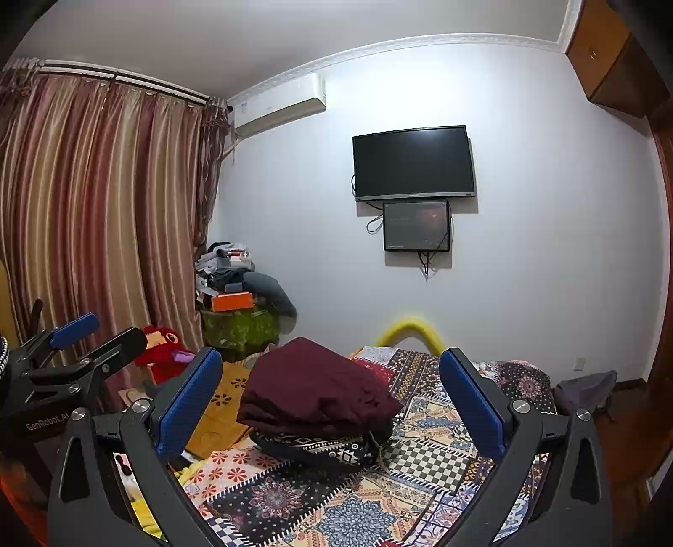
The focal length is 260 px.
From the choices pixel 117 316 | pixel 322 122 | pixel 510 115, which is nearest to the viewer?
pixel 510 115

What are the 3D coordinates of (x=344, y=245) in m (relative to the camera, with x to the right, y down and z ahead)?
(0.101, -0.215, 1.674)

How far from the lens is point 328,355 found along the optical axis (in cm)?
58.1

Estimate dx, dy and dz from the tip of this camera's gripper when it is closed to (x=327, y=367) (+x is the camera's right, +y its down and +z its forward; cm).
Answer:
(-0.4, 15.1, 40.2)

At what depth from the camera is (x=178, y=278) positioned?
1.621 m

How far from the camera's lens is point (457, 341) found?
4.667 ft

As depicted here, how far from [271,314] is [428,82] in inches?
77.71

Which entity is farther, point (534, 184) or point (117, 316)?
point (117, 316)

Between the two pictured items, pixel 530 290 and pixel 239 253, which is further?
pixel 239 253

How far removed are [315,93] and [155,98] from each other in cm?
128.7

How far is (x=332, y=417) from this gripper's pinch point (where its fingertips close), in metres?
0.324

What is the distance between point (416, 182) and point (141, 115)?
2.019m

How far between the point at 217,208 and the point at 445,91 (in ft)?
6.783

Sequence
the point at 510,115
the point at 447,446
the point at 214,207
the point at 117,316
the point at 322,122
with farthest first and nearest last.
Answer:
1. the point at 214,207
2. the point at 322,122
3. the point at 117,316
4. the point at 510,115
5. the point at 447,446

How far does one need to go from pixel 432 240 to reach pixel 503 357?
33.89 inches

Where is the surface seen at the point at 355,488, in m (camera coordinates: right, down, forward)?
(0.051, 0.394, 0.370)

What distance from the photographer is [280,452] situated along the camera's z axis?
452 mm

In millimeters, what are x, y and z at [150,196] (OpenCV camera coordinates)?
(-1236, -574, 1429)

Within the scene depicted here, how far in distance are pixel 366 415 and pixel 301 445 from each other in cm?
12.7

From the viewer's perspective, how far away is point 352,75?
1.445 m

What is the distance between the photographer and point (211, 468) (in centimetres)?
40.0

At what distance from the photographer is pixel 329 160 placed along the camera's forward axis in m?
1.636

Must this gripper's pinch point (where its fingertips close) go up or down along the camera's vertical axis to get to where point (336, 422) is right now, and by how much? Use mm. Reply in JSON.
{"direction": "down", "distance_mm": 206}

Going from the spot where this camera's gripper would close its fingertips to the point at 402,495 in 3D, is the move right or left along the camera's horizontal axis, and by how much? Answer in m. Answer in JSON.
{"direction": "right", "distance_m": 0.137}

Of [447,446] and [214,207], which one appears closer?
[447,446]

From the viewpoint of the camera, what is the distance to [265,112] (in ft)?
5.412

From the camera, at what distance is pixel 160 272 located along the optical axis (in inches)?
59.65
